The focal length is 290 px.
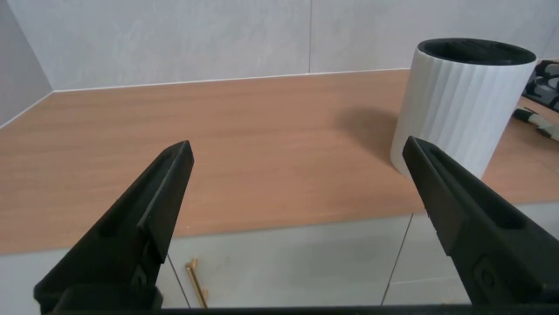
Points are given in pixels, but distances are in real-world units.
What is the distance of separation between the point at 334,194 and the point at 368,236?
0.089 m

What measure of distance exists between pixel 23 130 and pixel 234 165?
52.7 cm

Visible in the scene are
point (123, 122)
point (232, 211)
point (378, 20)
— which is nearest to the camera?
point (232, 211)

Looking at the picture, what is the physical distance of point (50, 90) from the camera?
829mm

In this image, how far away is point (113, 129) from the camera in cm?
64.5

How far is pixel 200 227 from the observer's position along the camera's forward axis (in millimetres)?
408

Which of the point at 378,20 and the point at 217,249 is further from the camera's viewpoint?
the point at 378,20

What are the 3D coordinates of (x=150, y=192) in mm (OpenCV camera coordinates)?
(-51, 12, 113)

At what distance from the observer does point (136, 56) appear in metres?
0.816

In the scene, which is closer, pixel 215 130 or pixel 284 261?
pixel 284 261

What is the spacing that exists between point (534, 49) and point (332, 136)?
914 mm

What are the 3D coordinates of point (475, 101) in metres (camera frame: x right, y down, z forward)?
(0.251, -0.077, 0.366)

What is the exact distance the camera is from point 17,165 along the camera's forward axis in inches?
21.35

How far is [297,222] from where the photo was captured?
16.43 inches

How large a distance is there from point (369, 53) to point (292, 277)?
28.27 inches

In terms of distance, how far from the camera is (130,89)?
84.3 centimetres

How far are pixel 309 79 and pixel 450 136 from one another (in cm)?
55.1

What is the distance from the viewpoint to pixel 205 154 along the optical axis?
55.6 centimetres

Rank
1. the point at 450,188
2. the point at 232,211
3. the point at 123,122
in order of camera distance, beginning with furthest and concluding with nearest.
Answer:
the point at 123,122 > the point at 232,211 > the point at 450,188

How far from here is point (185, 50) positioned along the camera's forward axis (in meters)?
0.824

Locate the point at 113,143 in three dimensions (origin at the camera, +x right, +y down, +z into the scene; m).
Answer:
(-0.346, -0.039, 0.599)

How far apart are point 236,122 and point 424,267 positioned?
49.4 cm
